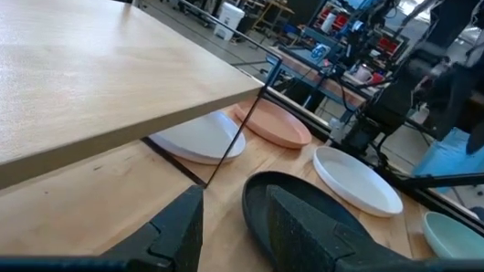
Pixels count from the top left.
Operator: Along the approach vector, what's the offset from the TCP to the shelf board near 55,72?
(a) 8.9 cm (b) 5.4 cm
Robot: (b)
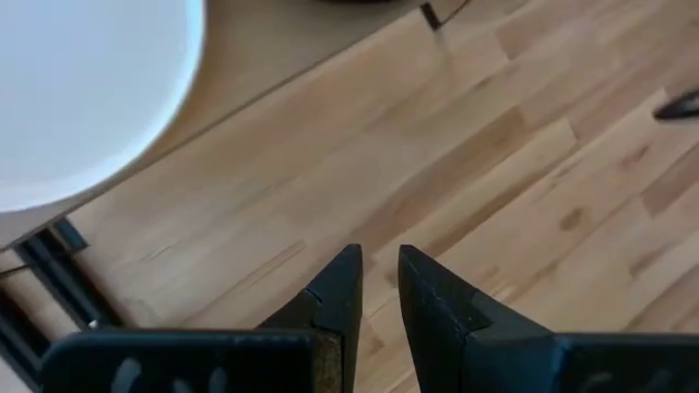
Operator: Along the approach vector, what's the offset from the TCP to the white plate near 76,87?
(a) 2.2 cm (b) 8.3 cm (c) 1.2 cm (d) 4.3 cm
Robot: (b)
